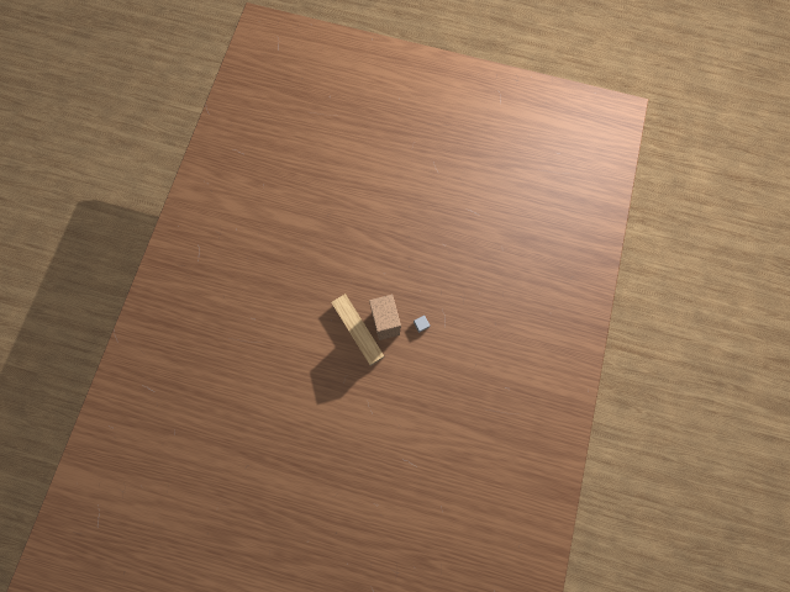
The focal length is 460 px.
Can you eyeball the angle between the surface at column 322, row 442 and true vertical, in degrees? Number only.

90

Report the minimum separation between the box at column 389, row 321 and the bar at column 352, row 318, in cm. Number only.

0.6

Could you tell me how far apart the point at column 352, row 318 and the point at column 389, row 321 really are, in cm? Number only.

8.9

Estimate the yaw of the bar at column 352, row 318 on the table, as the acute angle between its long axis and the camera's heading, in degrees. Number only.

35

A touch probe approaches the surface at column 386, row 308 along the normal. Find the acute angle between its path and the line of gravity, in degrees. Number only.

0

